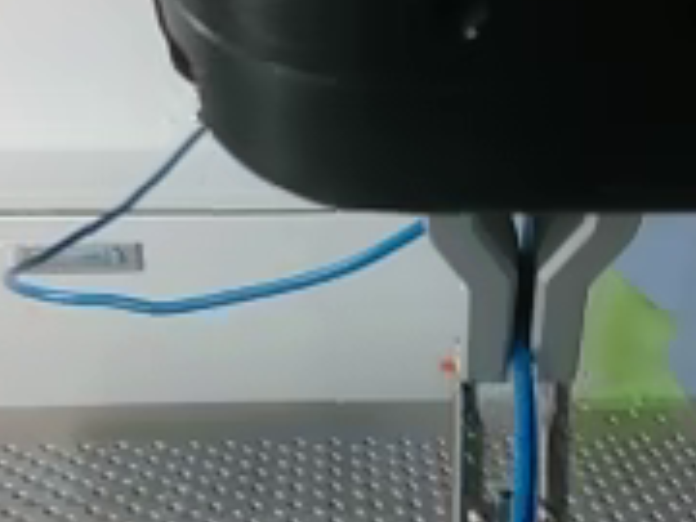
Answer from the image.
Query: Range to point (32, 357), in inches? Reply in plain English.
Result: From the lens, point (32, 357) is about 47.0 in away.
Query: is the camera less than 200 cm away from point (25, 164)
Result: Yes.
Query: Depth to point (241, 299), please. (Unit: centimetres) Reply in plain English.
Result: Relative to the camera, point (241, 299) sits at a depth of 116.5 cm.
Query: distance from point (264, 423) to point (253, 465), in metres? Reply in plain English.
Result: The direct distance between point (264, 423) and point (253, 465) works out to 0.060 m.
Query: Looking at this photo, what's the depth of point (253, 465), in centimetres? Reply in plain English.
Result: Point (253, 465) has a depth from the camera of 64.0 cm.
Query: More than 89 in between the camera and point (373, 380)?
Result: No.
